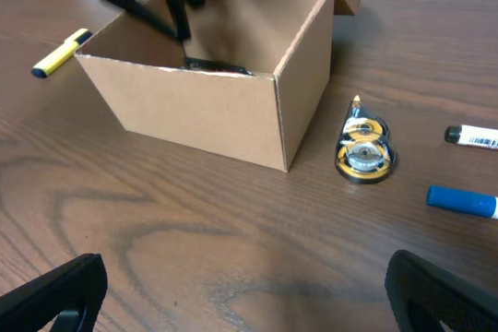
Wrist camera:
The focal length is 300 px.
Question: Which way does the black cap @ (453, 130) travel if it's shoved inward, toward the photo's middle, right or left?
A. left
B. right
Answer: A.

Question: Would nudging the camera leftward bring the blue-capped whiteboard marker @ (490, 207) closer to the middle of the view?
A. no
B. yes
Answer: A.

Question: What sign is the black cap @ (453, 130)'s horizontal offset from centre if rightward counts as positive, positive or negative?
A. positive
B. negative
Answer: A.

